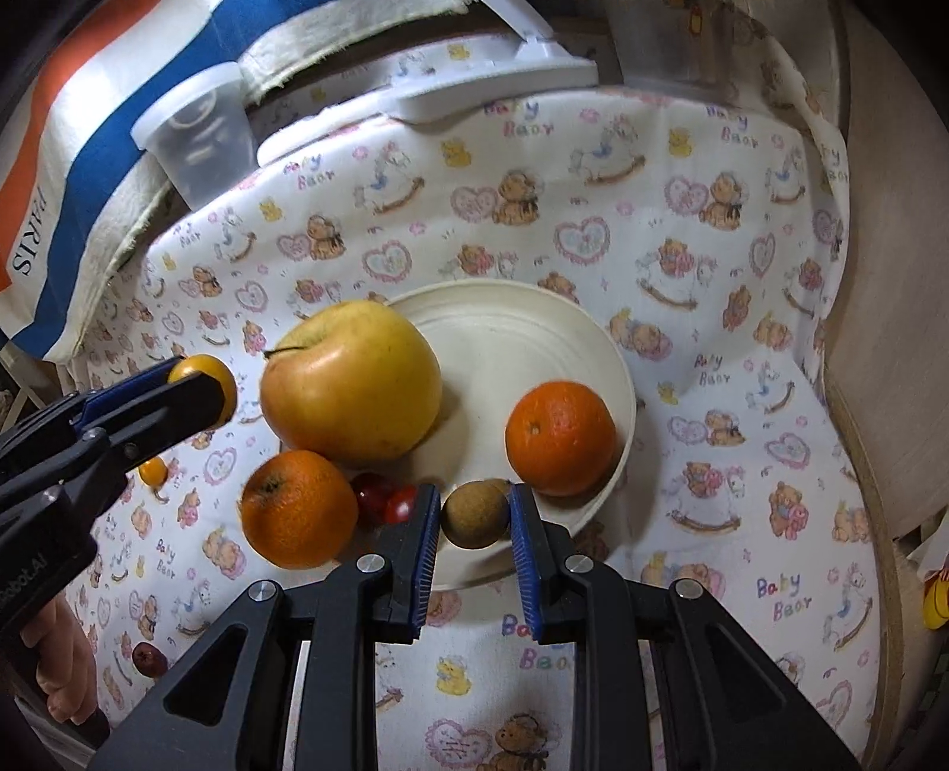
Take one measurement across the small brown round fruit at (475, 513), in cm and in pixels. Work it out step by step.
Real span ≈ 2.3 cm
Opposite edges: (473, 549), (477, 480)
Span in pixels = √((477 - 473)² + (549 - 480)²) = 69 px
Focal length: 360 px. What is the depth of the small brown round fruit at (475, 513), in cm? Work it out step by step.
Distance from the camera = focal length · real span / span in pixels = 360 · 2.3 / 69 = 12.0 cm
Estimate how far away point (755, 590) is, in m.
0.120
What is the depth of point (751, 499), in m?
0.149
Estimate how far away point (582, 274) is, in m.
0.222
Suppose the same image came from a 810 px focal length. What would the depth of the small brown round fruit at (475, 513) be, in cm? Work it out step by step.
Distance from the camera = focal length · real span / span in pixels = 810 · 2.3 / 69 = 27.0 cm
